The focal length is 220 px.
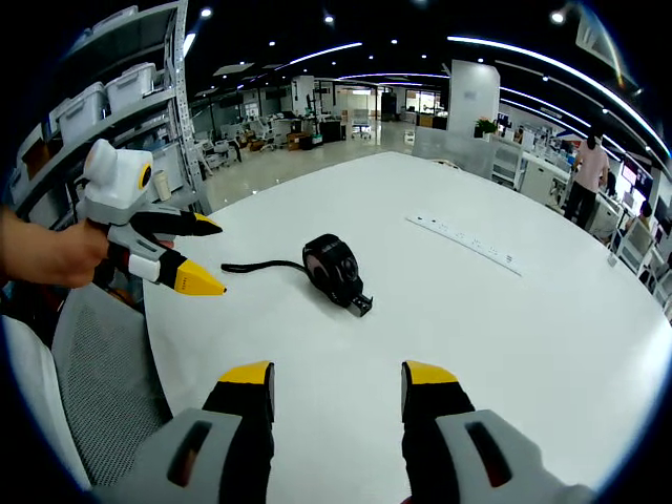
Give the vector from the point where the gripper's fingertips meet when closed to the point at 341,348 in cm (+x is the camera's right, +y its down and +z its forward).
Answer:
(-0.2, 4.7, 13.5)

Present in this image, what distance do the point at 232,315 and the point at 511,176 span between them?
3.097 m

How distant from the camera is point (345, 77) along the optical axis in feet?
15.605

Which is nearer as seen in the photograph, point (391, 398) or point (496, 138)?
point (391, 398)

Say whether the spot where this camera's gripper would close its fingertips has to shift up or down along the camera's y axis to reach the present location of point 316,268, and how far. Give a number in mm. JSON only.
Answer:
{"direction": "up", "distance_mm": 50}

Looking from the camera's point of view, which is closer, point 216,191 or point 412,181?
point 412,181

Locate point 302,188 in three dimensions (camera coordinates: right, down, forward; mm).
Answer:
(-115, -221, 658)

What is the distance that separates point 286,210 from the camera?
55.0 cm

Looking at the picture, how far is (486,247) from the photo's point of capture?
1.334 feet

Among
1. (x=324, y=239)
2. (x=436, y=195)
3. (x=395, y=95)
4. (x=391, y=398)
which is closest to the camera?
(x=391, y=398)

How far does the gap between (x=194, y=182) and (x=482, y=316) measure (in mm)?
1141

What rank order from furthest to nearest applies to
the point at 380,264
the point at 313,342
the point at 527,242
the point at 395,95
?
the point at 395,95 → the point at 527,242 → the point at 380,264 → the point at 313,342

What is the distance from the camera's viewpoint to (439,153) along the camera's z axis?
965 mm

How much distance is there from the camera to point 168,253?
0.159m

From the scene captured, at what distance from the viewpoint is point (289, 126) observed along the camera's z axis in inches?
176.45

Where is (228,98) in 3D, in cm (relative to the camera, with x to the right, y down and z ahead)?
(-302.9, -439.1, 427.8)

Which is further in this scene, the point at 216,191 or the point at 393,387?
the point at 216,191

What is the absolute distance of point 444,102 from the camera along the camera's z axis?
14.334 ft

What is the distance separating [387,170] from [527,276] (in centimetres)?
61.9

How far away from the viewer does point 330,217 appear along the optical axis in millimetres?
506

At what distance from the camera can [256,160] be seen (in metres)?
4.031

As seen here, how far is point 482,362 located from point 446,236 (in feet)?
0.938

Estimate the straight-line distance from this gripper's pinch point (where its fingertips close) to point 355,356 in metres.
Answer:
0.138

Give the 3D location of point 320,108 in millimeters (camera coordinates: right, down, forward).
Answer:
(-485, -3809, 4657)

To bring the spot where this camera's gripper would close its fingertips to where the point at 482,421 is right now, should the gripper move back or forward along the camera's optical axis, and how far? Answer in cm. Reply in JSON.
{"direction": "back", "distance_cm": 8.1}

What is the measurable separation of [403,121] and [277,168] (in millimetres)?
4158

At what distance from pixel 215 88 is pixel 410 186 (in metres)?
6.594
